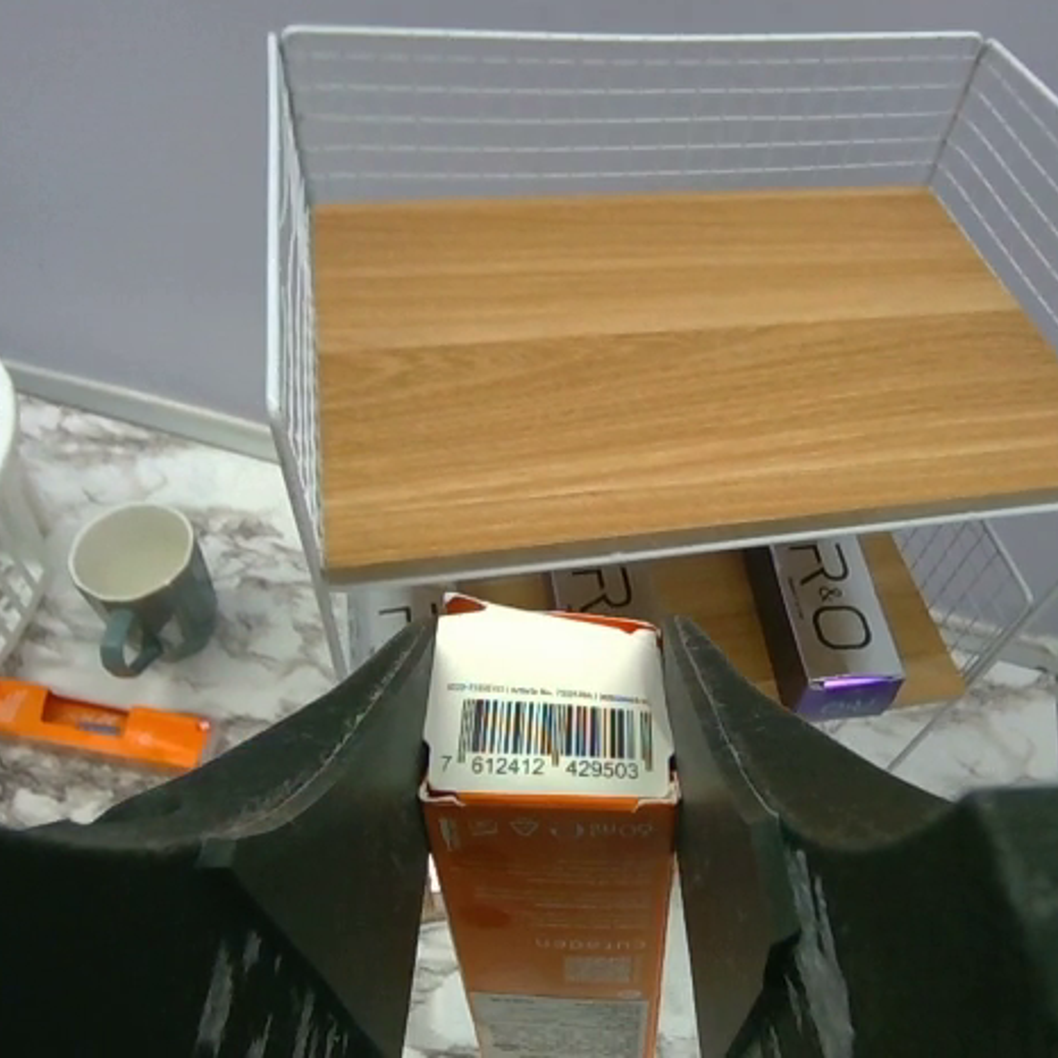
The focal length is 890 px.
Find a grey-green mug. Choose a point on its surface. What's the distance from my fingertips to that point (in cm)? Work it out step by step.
Where the fingertips would meet: pixel (553, 636), depth ~ 14.9 cm
Grey-green mug: pixel (137, 564), depth ~ 63.1 cm
Ahead = object depth - fingertip depth = 63.1 - 14.9 = 48.2 cm
Right of the fingertips ~ -31.6 cm
Down from the fingertips ~ 1.3 cm
Straight-line distance = sqrt(ahead**2 + right**2 + down**2) = sqrt(48.2**2 + (-31.6)**2 + 1.3**2) = 57.6 cm
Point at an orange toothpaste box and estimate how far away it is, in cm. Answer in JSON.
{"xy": [550, 795], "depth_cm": 11.6}
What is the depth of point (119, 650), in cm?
58.5
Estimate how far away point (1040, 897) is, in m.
0.032
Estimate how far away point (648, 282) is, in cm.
36.2
